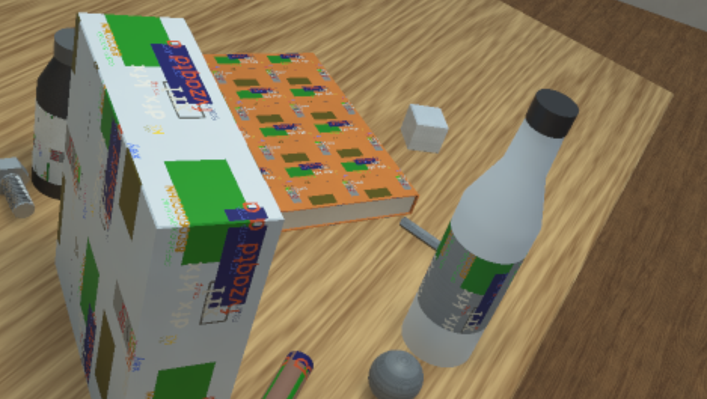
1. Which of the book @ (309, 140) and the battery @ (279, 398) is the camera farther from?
the book
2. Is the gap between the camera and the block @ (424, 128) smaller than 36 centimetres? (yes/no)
no
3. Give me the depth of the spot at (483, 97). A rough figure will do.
about 101 centimetres
